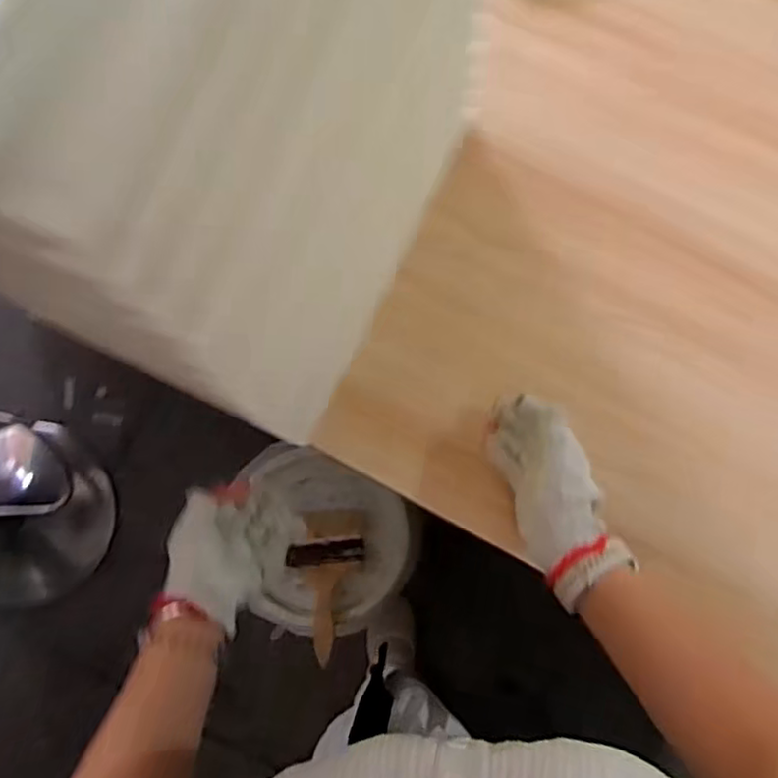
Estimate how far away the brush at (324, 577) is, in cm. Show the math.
Opposite edges: (362, 514), (315, 653)
Real span across the line of sight ~ 20.0 cm
Span in pixels = sqrt((362 - 315)**2 + (653 - 514)**2) = 147 px
Focal length ~ 670 px
Depth = focal length * real span / span in pixels = 670 * 20.0 / 147 = 91.2 cm
